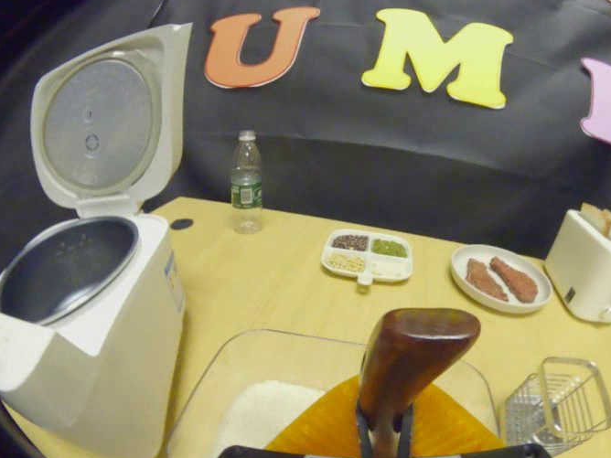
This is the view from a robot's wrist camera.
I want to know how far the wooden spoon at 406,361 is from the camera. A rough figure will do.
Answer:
70 mm
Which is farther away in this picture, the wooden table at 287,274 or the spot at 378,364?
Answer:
the wooden table at 287,274
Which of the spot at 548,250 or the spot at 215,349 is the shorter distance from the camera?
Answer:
the spot at 215,349
